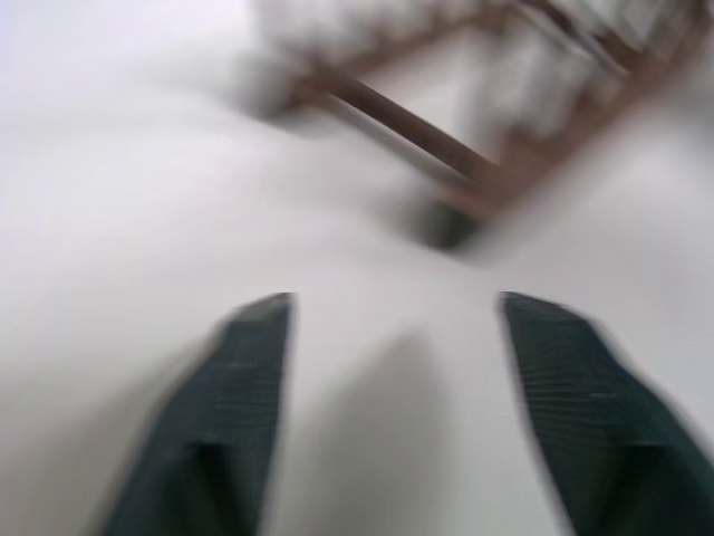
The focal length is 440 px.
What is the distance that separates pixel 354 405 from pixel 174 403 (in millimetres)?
57

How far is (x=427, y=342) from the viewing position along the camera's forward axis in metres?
0.128

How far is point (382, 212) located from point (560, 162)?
6.9 centimetres

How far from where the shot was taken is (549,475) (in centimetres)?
7.9

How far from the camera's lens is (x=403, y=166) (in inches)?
7.29

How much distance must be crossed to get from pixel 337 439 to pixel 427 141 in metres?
0.123

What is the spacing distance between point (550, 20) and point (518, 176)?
0.598 ft

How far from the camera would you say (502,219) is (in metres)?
0.146

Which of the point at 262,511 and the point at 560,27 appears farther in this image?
the point at 560,27

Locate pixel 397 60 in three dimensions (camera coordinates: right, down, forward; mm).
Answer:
(20, -105, 219)

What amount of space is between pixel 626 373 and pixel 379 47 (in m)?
0.193

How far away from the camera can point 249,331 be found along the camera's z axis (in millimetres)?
78

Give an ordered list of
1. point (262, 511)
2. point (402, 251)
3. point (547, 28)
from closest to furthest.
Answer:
point (262, 511)
point (402, 251)
point (547, 28)

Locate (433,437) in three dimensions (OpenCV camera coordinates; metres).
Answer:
(0.018, 0.041, 0.107)

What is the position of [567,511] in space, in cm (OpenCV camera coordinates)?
(3.6, 4.2, 7.5)

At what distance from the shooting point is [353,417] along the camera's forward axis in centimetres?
11.1

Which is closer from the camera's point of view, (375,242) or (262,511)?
(262,511)

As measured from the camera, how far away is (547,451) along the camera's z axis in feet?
0.263

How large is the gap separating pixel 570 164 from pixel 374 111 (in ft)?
0.273

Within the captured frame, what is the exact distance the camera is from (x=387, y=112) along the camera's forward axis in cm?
18.8

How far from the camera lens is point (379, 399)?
0.379 ft

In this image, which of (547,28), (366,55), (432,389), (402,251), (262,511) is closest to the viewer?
(262,511)

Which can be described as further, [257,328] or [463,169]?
[463,169]
